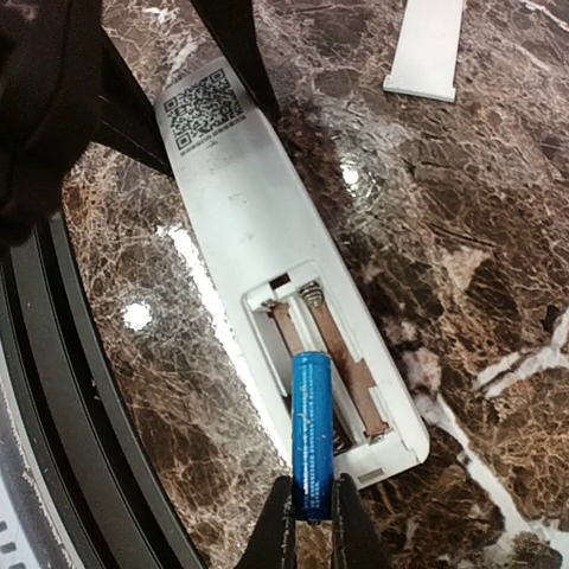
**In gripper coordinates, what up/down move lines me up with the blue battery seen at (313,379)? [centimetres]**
It's 2.6 centimetres up in the gripper's frame.

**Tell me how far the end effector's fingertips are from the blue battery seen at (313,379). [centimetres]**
I'd put it at 2.9 centimetres.

